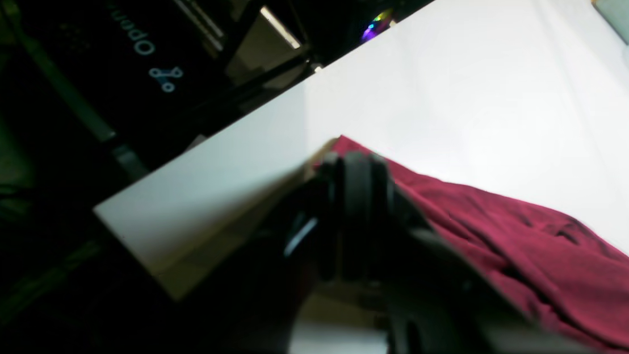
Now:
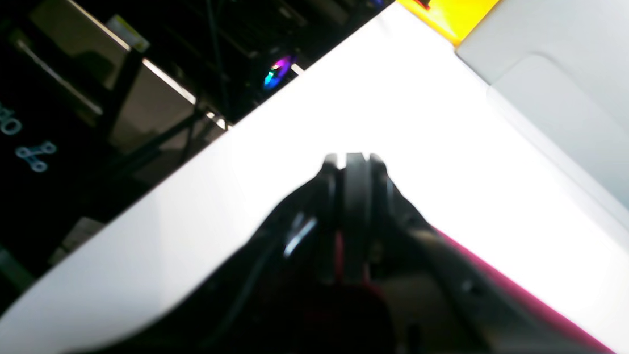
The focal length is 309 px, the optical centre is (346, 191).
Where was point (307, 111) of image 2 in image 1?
[436, 38]
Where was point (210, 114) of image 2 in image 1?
[307, 59]
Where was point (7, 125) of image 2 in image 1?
[140, 46]
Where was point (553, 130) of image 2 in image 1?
out of view
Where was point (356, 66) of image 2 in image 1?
[485, 3]
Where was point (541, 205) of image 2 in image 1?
out of view
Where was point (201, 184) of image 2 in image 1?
[341, 86]
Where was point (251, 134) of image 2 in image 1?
[385, 50]
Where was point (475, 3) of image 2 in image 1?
out of view
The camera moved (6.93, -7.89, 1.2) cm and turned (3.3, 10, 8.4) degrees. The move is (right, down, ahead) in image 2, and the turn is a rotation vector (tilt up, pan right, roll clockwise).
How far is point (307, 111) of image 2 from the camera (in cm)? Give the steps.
Same point in image 1: (436, 38)
Lens distortion: small
Without the rotation = (436, 38) rotated by (-3.3, -10, -8.4) degrees = (358, 56)
Disparity in y = 56 - 111 = -55 px
Pixels from centre = 56 - 191 = -135 px
Depth = (focal length * move down - pixels from centre * move ahead) / disparity = (309 * (-7.89) - (-135) * 1.2) / (-55) = (-2438.01 - (-162)) / (-55) = -2276.01 / (-55) = 41.4 cm
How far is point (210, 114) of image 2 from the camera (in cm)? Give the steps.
Same point in image 1: (307, 59)
Lens distortion: small
Without the rotation = (307, 59) rotated by (-3.3, -10, -8.4) degrees = (234, 86)
Disparity in y = 86 - 114 = -28 px
Pixels from centre = 86 - 191 = -105 px
Depth = (focal length * move down - pixels from centre * move ahead) / disparity = (309 * (-7.89) - (-105) * 1.2) / (-28) = (-2438.01 - (-126)) / (-28) = -2312.01 / (-28) = 82.6 cm
